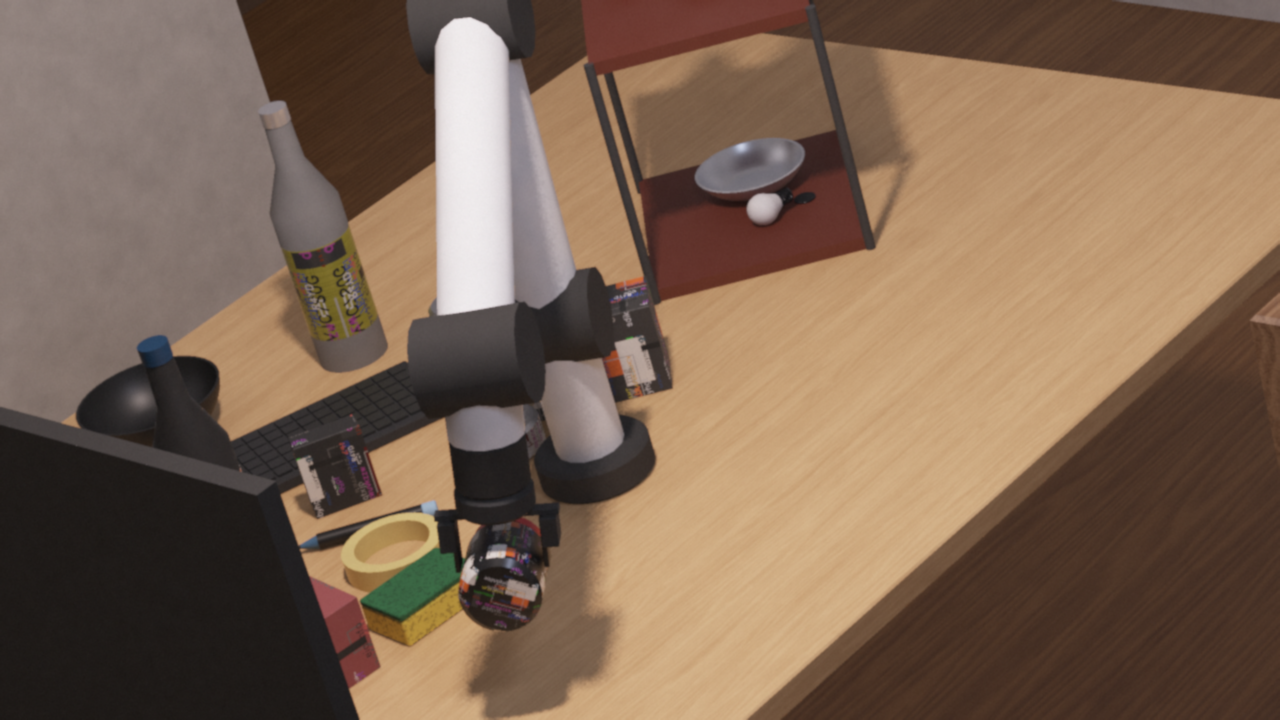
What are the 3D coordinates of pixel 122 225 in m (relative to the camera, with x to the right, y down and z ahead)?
(-0.747, -0.194, 5.263)

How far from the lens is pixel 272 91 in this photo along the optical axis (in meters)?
7.064

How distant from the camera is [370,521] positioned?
11.713 ft

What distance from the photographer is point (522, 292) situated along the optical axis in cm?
344.6

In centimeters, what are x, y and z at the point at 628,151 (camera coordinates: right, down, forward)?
(-1.3, -23.3, 406.9)

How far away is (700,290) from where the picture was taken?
385.1 cm

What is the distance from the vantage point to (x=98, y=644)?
9.741ft

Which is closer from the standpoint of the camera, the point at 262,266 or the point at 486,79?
the point at 486,79

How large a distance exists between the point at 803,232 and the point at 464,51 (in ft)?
2.230

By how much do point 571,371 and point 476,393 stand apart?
0.392m

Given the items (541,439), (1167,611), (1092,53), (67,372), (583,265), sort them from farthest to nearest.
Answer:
(1092,53)
(67,372)
(1167,611)
(583,265)
(541,439)

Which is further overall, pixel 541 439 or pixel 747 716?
pixel 541 439

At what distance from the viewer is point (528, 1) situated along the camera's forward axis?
11.125ft

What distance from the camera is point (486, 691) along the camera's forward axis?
328.1cm

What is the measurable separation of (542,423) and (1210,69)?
2.700 meters

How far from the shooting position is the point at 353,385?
12.582 feet

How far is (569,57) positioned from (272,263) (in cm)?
148.2
